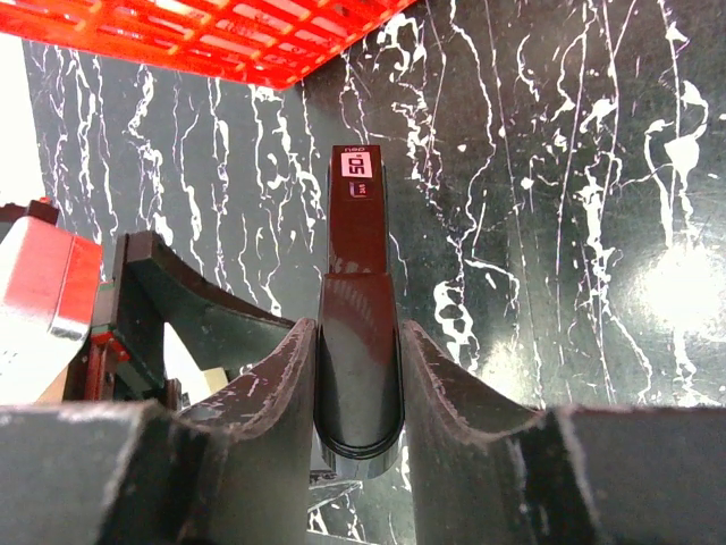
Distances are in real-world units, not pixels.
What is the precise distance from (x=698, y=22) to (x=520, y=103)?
0.091 m

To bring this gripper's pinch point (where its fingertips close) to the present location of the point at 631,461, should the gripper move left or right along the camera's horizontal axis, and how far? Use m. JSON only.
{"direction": "right", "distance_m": 0.021}

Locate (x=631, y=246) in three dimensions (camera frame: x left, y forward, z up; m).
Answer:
(-0.148, 0.247, 0.017)

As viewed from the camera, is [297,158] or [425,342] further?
[297,158]

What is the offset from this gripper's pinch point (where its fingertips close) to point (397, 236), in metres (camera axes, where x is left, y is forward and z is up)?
(-0.023, 0.172, 0.049)

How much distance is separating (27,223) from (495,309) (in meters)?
0.246

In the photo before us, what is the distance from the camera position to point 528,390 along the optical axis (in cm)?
28.3

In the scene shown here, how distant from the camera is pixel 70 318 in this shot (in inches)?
4.88

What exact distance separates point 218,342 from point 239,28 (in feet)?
0.596

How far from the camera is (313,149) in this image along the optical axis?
0.353 meters

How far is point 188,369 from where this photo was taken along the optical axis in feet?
1.482

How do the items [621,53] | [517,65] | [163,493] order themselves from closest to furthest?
[163,493] → [621,53] → [517,65]

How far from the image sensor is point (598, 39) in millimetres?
247

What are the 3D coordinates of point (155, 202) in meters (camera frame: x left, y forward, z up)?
(0.221, 0.461, 0.078)

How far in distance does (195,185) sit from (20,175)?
1.121 ft

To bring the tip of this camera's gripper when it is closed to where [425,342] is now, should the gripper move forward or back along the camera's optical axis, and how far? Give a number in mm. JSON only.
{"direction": "back", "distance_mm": 27}

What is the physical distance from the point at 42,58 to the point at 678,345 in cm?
73.1

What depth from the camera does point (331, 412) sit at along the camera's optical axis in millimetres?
133

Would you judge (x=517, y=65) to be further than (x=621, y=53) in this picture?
Yes

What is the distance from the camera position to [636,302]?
9.77 inches

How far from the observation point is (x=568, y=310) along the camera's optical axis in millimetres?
267

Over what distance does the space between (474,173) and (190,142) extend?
0.284m

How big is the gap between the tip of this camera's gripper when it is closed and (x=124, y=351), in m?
0.104

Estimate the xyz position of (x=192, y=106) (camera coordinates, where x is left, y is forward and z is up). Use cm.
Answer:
(16.7, 42.1, 16.3)

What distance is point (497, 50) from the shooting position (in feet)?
0.905

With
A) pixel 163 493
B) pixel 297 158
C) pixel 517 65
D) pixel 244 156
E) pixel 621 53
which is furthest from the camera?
pixel 244 156

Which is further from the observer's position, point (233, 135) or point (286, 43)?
point (233, 135)
